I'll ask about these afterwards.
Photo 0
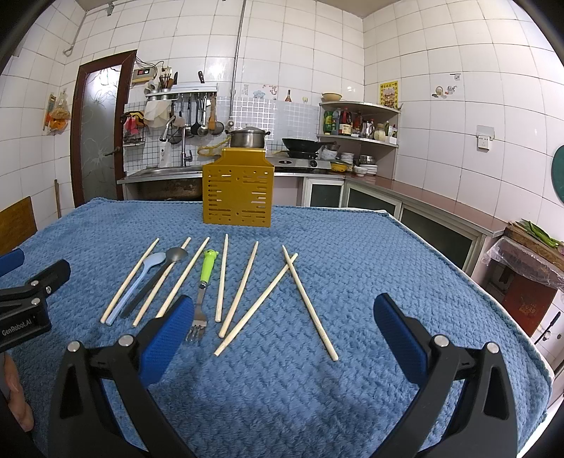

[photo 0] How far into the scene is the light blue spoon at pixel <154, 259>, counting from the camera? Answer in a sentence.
The estimated depth of the light blue spoon at pixel <154, 259> from the camera is 29.1cm.
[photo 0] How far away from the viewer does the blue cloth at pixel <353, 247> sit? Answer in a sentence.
Looking through the camera, the blue cloth at pixel <353, 247> is about 41.0cm away.
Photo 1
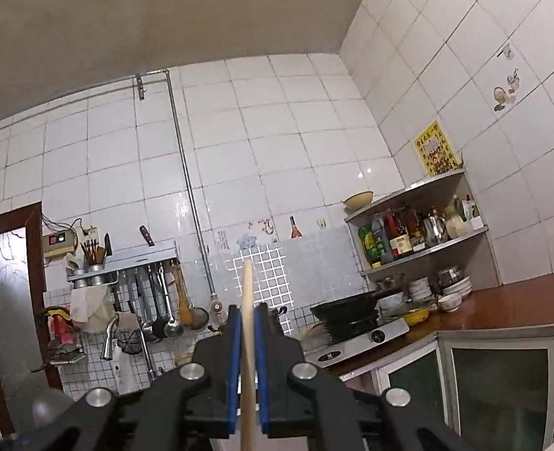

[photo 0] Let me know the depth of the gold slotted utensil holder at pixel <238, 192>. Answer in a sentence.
The camera sees the gold slotted utensil holder at pixel <238, 192> at a depth of 44.1cm.
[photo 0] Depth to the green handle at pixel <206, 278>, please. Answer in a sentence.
The depth at the green handle at pixel <206, 278> is 27.0cm.
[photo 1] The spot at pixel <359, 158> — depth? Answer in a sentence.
The z-distance from the camera to the spot at pixel <359, 158> is 190.2cm.
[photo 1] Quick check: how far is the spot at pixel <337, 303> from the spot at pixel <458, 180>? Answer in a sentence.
The distance separating the spot at pixel <337, 303> and the spot at pixel <458, 180> is roughly 95.6cm.
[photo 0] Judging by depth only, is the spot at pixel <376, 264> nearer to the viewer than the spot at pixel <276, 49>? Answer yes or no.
yes
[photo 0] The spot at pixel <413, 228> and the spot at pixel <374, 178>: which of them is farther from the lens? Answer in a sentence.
Of the spot at pixel <413, 228> and the spot at pixel <374, 178>, the more remote from the camera is the spot at pixel <374, 178>.
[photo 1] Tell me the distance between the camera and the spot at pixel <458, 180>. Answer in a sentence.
Along the camera's viewing axis, the spot at pixel <458, 180> is 141.8cm out.
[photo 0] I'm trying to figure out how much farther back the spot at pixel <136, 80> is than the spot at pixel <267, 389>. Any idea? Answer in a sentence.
Along the optical axis, the spot at pixel <136, 80> lies beyond the spot at pixel <267, 389> by 100.9cm.
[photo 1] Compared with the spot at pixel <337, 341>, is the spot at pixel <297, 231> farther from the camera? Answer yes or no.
yes
